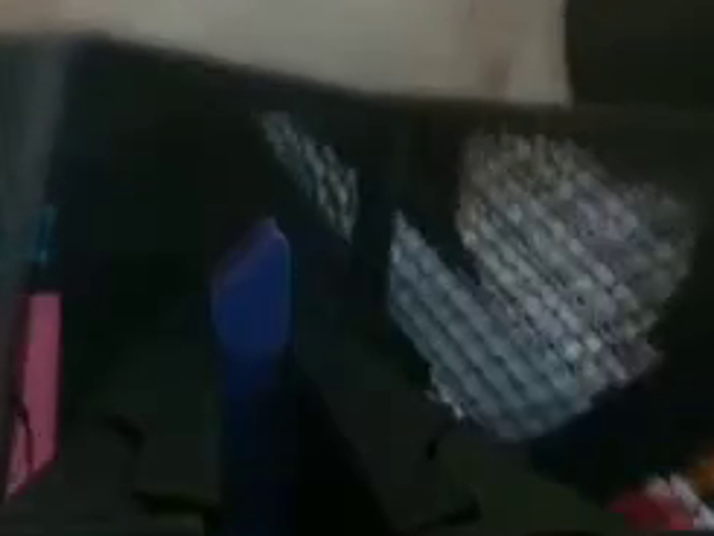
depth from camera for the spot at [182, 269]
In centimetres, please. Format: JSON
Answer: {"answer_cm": 13}
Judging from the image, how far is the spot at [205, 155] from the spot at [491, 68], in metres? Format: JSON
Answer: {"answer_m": 0.09}
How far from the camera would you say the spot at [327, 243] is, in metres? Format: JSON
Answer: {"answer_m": 0.13}
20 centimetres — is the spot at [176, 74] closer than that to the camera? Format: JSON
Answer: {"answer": true}
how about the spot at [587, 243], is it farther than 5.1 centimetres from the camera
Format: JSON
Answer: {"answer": true}
